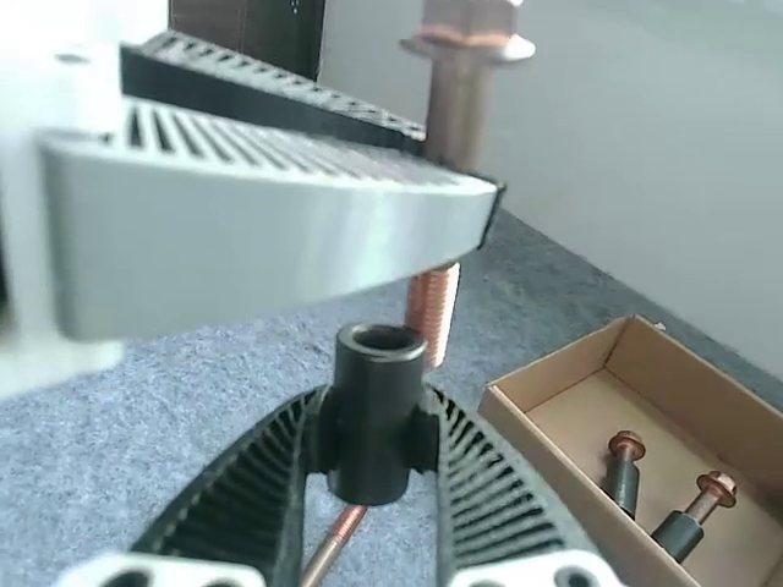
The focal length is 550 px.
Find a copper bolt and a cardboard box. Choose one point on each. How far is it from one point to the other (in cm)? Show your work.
Copper bolt: pixel (718, 488), depth ≈ 28.9 cm
Cardboard box: pixel (624, 378), depth ≈ 39.2 cm
Gap in the image plane ≈ 4.3 cm
Depth gap = 39.2 − 28.9 = 10.3 cm
Distance = √(gap in the image plane² + depth gap²) = √(4.3² + 10.3²) = 11.2 cm
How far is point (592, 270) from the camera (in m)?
0.52
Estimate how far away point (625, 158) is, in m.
0.48
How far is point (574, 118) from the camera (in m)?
0.50
